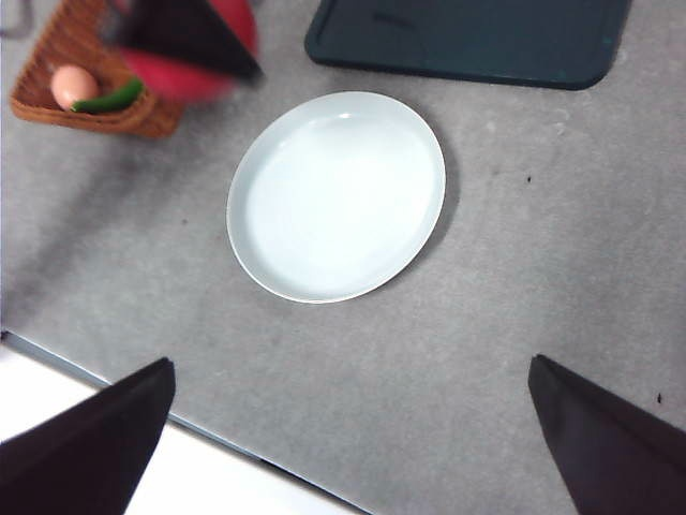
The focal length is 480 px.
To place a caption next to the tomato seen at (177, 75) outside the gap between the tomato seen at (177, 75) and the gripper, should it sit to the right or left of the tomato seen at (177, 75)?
left
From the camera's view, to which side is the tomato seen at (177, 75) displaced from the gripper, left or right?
left
